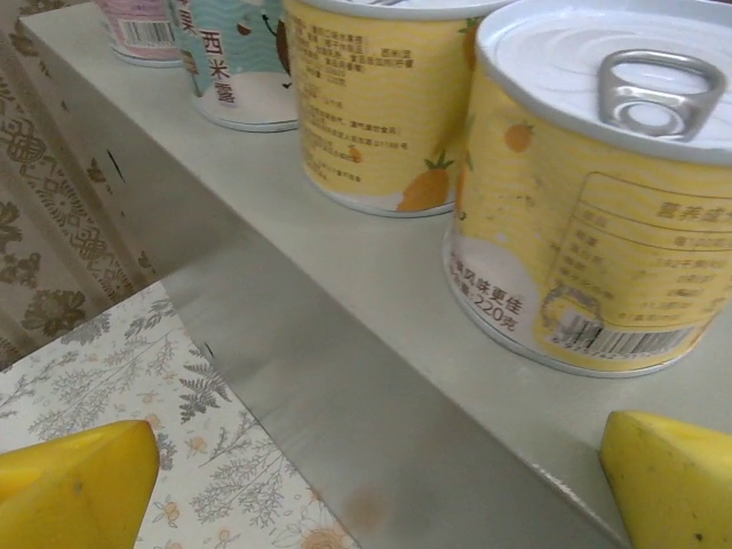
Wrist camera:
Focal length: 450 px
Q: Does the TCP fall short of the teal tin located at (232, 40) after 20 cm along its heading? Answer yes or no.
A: No.
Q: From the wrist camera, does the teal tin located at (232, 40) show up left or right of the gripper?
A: left
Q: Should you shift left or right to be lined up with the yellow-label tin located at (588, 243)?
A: right
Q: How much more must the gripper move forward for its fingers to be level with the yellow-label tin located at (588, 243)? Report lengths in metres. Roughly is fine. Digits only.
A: 0.01
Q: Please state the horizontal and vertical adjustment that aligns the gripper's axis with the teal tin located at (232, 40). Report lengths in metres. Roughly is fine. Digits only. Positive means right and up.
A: [-0.05, 0.08]
